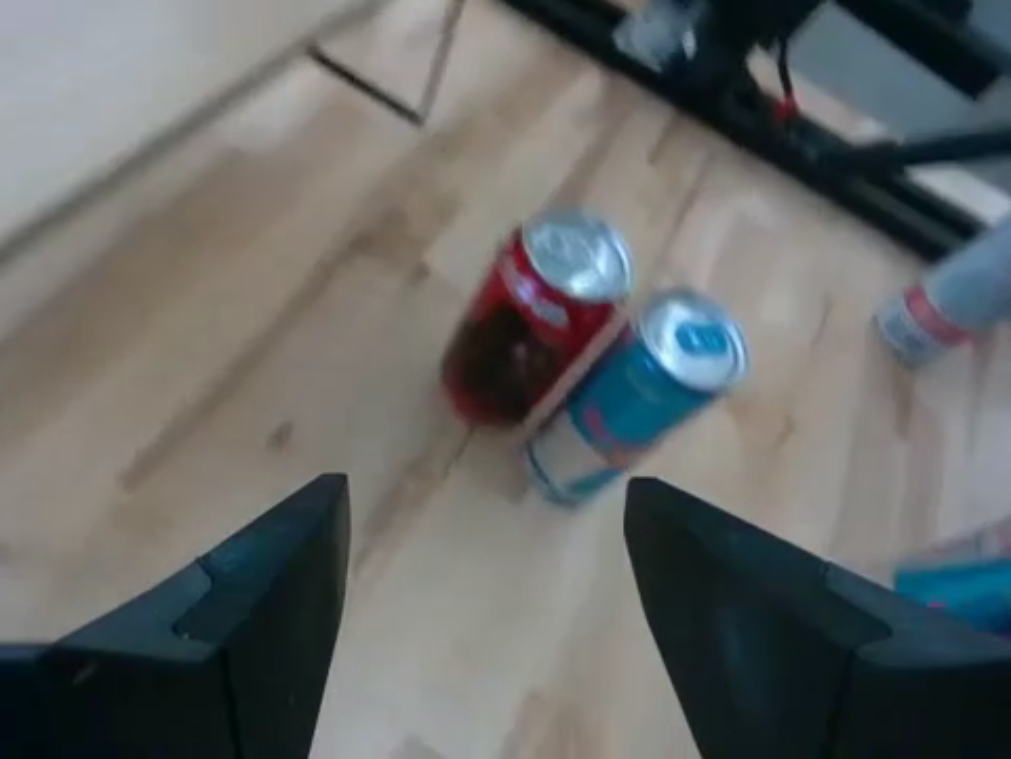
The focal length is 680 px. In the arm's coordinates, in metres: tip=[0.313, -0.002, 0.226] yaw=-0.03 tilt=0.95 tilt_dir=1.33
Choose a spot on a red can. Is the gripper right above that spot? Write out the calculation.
Red can: at (554, 292)
Going straight down, the gripper lands at: (298, 704)
Gap right in the picture ≈ 0.078 m
Gap up in the picture ≈ 0.151 m
Picture right, in the arm's axes = (cos(yaw), sin(yaw)) = (cos(-0.03), sin(-0.03)) = (1.000, -0.030)
Picture up, in the arm's axes = (-sin(yaw), cos(yaw)) = (0.030, 1.000)
Move = gap right × picture right + gap up × picture up = 0.078 × (1.000, -0.030) + 0.151 × (0.030, 1.000) = (0.083, 0.149) m
New position = tip + move = (0.313, -0.002) + (0.083, 0.149) = (0.396, 0.147) m
Length of the move = √(0.083² + 0.149²) = 0.171 m
Lined up (within 0.02 m)? 0.171 ≥ 0.02, so no
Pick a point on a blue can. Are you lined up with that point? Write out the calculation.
Blue can: at (677, 359)
Going straight down, the gripper lands at: (298, 704)
Gap right in the picture ≈ 0.123 m
Gap up in the picture ≈ 0.116 m
Picture right, in the arm's axes = (cos(yaw), sin(yaw)) = (cos(-0.03), sin(-0.03)) = (1.000, -0.030)
Picture up, in the arm's axes = (-sin(yaw), cos(yaw)) = (0.030, 1.000)
Move = gap right × picture right + gap up × picture up = 0.123 × (1.000, -0.030) + 0.116 × (0.030, 1.000) = (0.126, 0.112) m
New position = tip + move = (0.313, -0.002) + (0.126, 0.112) = (0.439, 0.110) m
Length of the move = √(0.126² + 0.112²) = 0.169 m
Lined up (within 0.02 m)? 0.169 ≥ 0.02, so no
